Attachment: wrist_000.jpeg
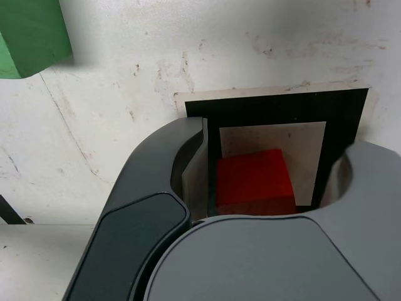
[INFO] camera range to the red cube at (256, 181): 5.3 inches
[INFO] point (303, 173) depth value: 6.2 inches
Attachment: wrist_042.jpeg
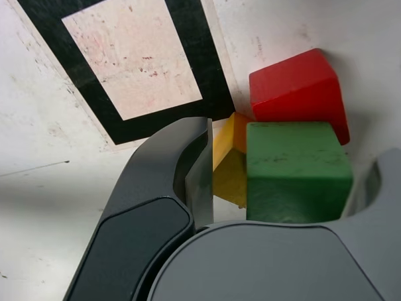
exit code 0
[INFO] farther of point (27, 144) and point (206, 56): point (27, 144)
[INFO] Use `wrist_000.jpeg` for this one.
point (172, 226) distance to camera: 2.6 inches
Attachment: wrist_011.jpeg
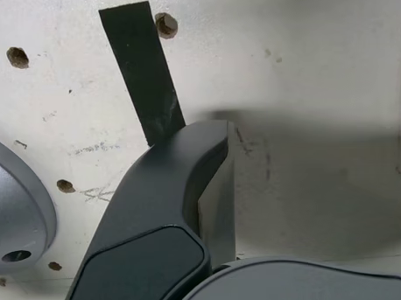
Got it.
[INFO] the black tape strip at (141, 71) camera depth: 5.5 inches
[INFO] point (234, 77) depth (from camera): 5.4 inches
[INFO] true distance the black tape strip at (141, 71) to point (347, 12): 3.1 inches
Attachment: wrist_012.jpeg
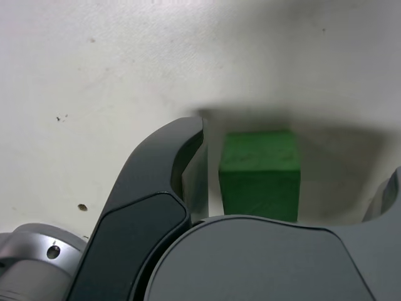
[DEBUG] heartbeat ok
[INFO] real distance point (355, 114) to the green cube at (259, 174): 2.6 inches
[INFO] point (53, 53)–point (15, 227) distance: 8.1 inches
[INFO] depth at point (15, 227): 10.0 inches
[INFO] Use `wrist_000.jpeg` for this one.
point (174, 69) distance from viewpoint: 5.0 inches
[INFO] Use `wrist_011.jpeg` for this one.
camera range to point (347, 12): 4.7 inches
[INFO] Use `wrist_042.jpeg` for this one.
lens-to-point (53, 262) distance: 13.6 inches
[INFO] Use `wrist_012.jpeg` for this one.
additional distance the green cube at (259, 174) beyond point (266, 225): 2.1 inches
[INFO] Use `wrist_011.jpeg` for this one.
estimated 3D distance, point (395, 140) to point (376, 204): 1.4 inches
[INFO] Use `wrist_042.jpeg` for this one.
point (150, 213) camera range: 2.9 inches
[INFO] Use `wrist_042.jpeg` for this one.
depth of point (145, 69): 6.4 inches
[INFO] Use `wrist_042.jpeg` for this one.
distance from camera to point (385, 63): 5.6 inches
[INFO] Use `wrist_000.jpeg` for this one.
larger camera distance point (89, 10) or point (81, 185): point (81, 185)
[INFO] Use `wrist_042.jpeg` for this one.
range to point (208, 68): 6.2 inches
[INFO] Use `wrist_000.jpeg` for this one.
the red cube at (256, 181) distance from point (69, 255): 8.7 inches
